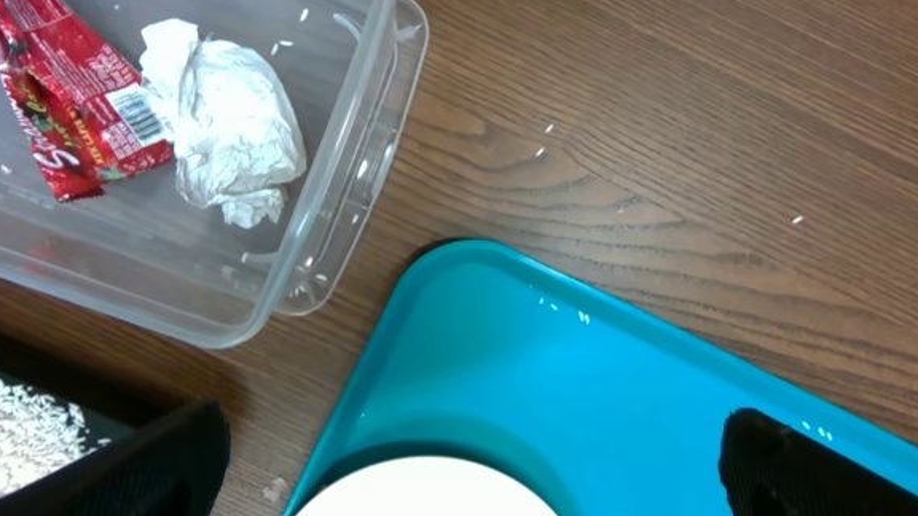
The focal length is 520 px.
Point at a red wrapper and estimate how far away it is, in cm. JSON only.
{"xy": [72, 83], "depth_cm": 24.0}
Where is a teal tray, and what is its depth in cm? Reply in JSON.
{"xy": [523, 376], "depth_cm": 30.6}
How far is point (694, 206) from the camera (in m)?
0.311
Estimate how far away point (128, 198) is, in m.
0.291
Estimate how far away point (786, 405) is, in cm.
31.3
